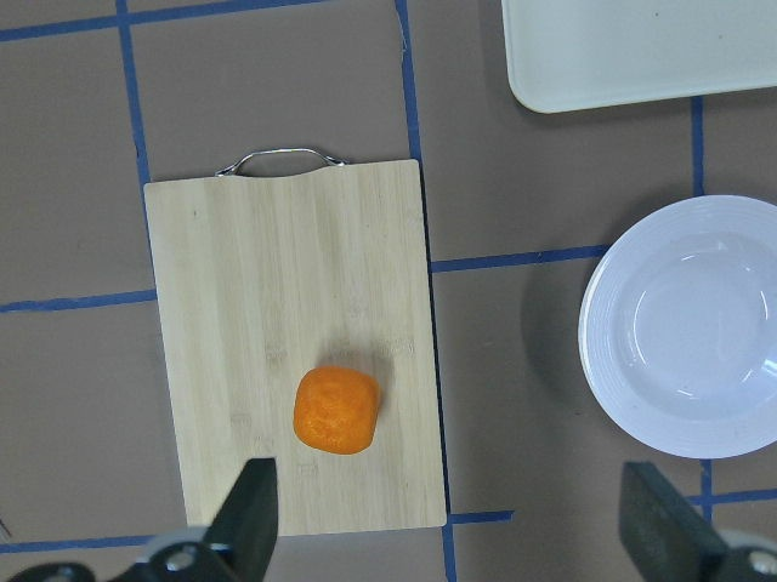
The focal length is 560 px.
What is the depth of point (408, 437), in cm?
52.7
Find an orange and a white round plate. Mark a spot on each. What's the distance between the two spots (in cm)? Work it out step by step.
Orange: pixel (338, 399), depth ≈ 46.6 cm
White round plate: pixel (678, 330), depth ≈ 50.0 cm
Gap in the image plane ≈ 30.5 cm
Depth gap = 50.0 - 46.6 = 3.4 cm
Straight-line distance = √(gap in the image plane² + depth gap²) = √(30.5² + 3.4²) = 30.7 cm
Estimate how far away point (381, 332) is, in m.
0.515
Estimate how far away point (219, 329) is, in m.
0.521
